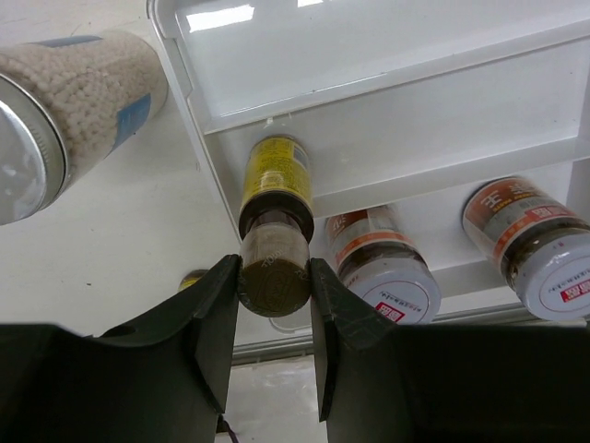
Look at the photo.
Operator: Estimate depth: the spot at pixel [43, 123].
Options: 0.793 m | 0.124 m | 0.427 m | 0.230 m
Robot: 0.124 m
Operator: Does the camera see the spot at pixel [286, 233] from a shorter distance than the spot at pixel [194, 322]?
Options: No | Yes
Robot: No
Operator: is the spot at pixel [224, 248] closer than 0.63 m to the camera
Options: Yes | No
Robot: Yes
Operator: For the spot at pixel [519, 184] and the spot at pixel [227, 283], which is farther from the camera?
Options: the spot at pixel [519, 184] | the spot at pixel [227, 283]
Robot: the spot at pixel [519, 184]
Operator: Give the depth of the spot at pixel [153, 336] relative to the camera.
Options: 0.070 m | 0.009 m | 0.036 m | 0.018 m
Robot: 0.070 m
